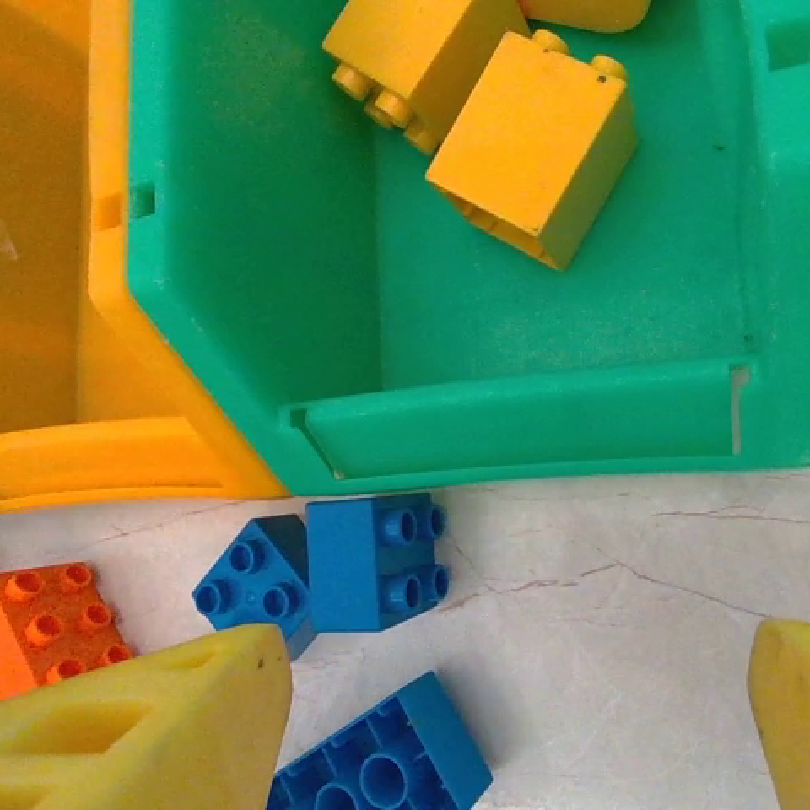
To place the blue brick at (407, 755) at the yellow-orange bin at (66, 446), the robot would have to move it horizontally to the left in the image.
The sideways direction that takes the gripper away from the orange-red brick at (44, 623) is right.
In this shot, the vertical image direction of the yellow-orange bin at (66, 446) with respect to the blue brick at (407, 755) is up.
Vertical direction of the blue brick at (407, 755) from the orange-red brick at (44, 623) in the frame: down
